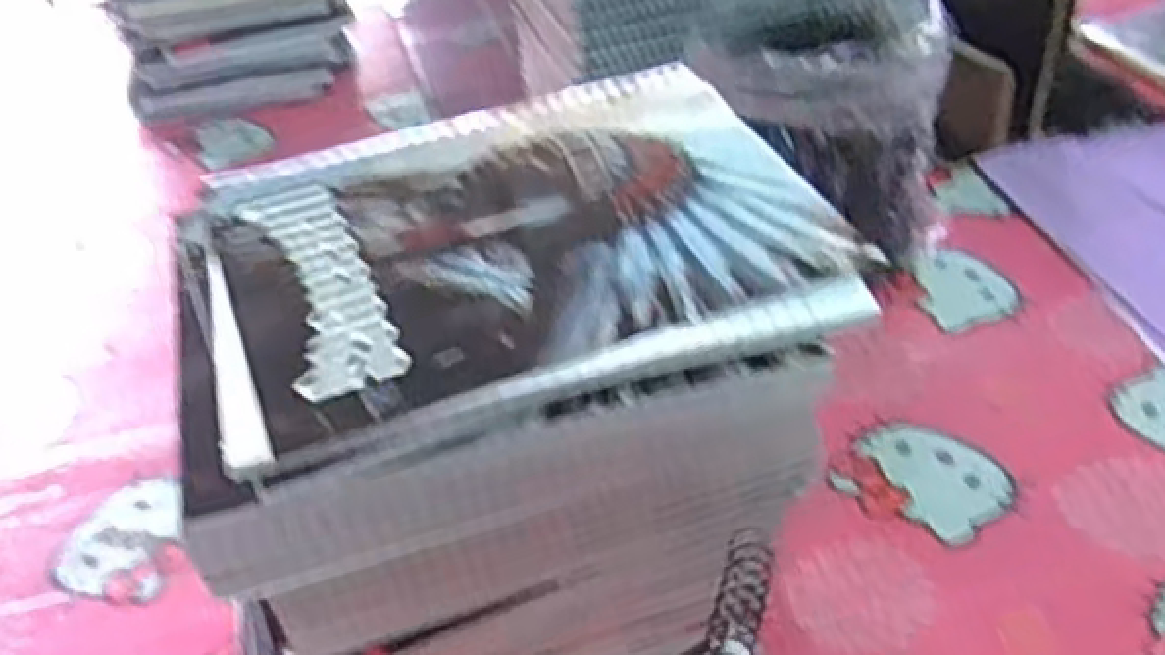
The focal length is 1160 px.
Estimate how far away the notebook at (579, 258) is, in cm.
39.8
